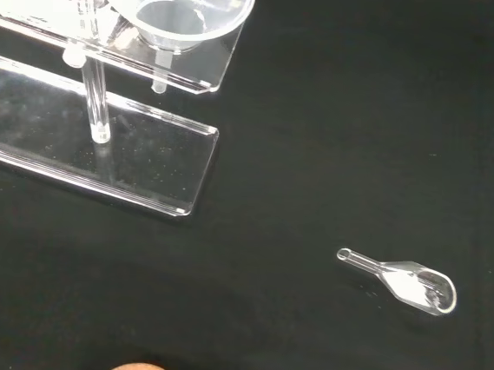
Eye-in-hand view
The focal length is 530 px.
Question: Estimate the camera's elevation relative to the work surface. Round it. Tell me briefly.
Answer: The camera is at 43 centimeters.

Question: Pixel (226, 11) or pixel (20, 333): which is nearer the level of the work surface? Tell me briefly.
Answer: It's pixel (20, 333).

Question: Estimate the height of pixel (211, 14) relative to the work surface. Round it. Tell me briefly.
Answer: Its height is 19 centimeters.

